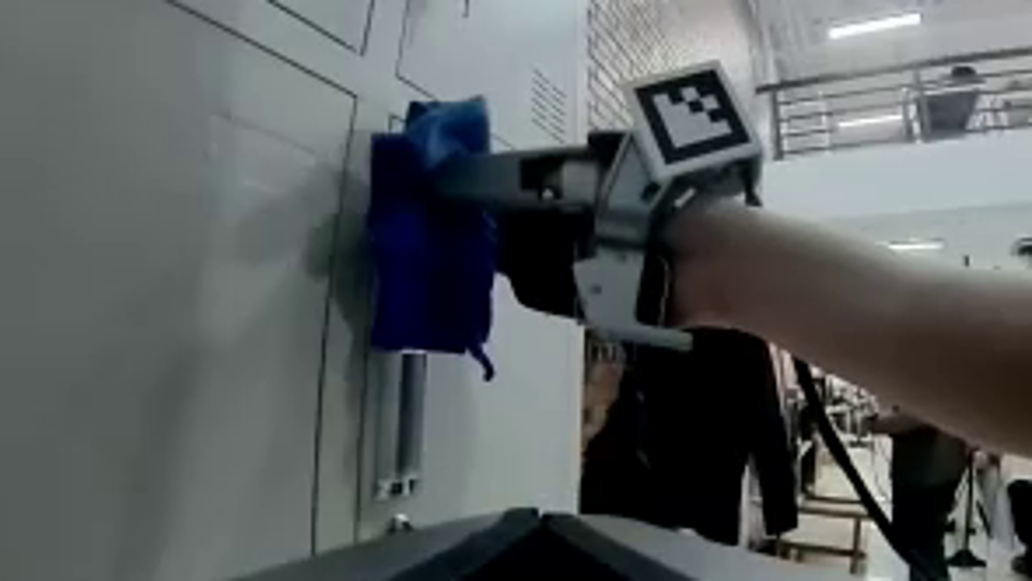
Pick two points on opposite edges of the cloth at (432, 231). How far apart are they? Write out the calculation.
Physical size ≈ 15.2 cm
Endpoints: (432, 103), (432, 351)
Size in the image = 351 - 103 = 248 px
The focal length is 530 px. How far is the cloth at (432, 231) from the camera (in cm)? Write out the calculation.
Distance = focal length * physical size / size in the image = 530 * 15.2 / 248 = 32.5 cm
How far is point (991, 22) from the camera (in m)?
4.069
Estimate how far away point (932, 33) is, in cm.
441.1
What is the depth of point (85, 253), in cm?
18.2
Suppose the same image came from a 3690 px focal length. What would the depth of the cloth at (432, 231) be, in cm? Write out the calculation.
Distance = focal length * physical size / size in the image = 3690 * 15.2 / 248 = 226.2 cm
